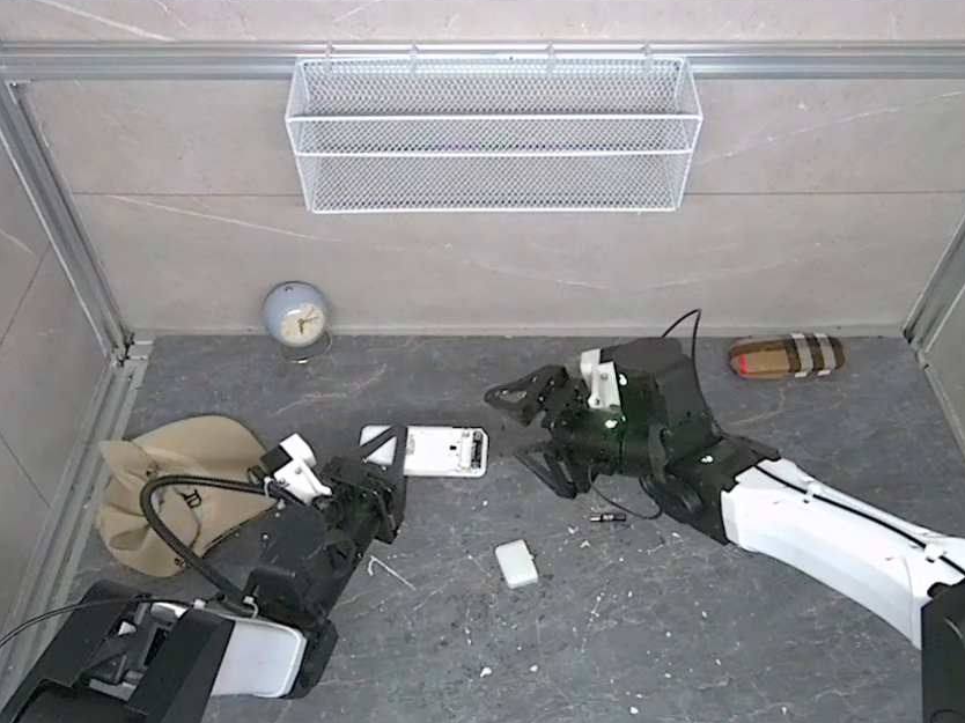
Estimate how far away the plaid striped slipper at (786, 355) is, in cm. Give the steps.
Edge pixels: (728, 355), (845, 355)
Real size ≈ 16.0 cm
Apparent size = 845 - 728 = 117 px
Focal length ≈ 840 px
Distance from the camera = focal length × real size / apparent size = 840 × 16.0 / 117 = 114.9 cm
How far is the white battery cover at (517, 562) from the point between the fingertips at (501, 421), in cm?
21.3
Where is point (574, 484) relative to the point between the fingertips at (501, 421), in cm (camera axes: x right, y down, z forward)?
6.9, 5.9, -5.1
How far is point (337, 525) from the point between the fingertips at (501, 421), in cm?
19.8
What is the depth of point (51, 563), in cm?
103.9
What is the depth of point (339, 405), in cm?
114.9
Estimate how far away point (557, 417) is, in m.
0.762
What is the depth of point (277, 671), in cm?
66.9
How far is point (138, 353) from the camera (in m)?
1.241
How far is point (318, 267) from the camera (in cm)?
118.2
